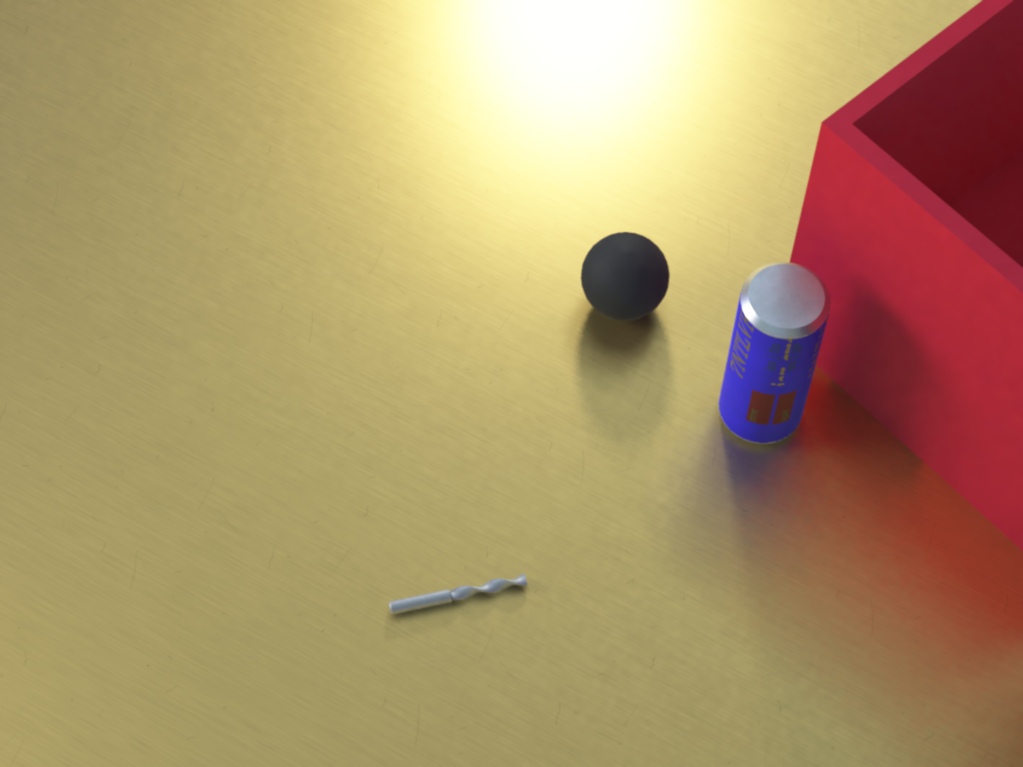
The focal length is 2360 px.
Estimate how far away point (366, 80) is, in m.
1.62
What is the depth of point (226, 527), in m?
1.45
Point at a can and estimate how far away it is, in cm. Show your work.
Location: (773, 351)
Opposite edges: (730, 342), (815, 363)
Span in the image = sqrt((815 - 730)^2 + (363 - 342)^2) = 88 px
Real span ≈ 5.2 cm
Depth = focal length * real span / span in the image = 2360 * 5.2 / 88 = 139.5 cm
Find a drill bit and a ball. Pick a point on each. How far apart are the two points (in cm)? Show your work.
Drill bit: at (452, 595), depth ≈ 141.9 cm
Ball: at (625, 276), depth ≈ 148.4 cm
Difference in the image plane ≈ 22.2 cm
Depth difference = 148.4 - 141.9 = 6.5 cm
Total distance = sqrt(difference in the image plane^2 + depth difference^2) = sqrt(22.2^2 + 6.5^2) = 23.1 cm
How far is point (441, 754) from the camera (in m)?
1.37
